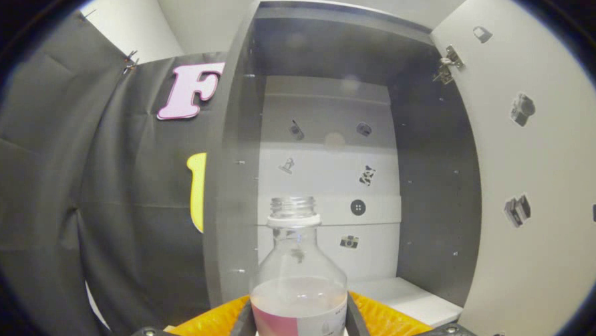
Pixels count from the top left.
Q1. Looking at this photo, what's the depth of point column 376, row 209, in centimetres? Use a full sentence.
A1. From the lens, point column 376, row 209 is about 49.1 centimetres away.

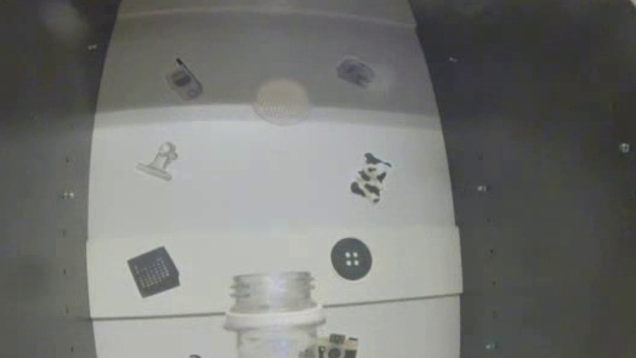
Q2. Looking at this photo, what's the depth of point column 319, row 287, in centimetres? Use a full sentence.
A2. From the lens, point column 319, row 287 is about 33.1 centimetres away.

